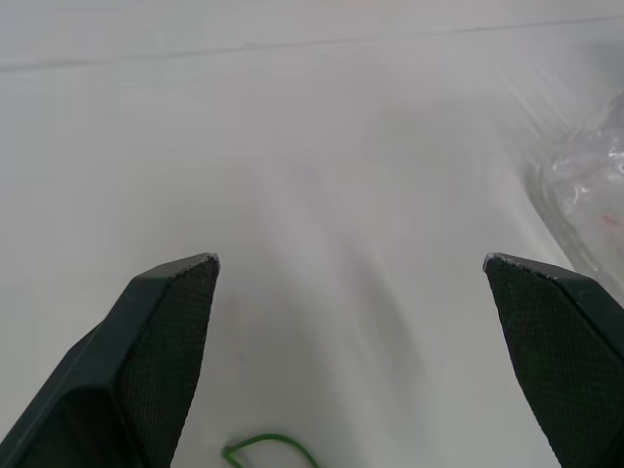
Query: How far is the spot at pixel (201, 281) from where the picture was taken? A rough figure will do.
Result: Looks like 9 centimeters.
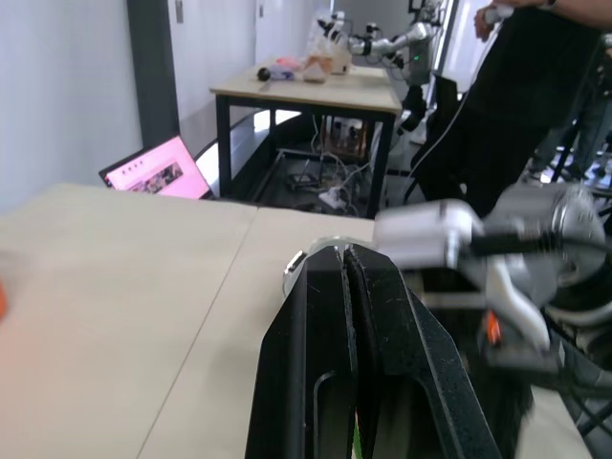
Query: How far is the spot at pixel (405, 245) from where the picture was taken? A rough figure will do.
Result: Looks like 16 centimeters.
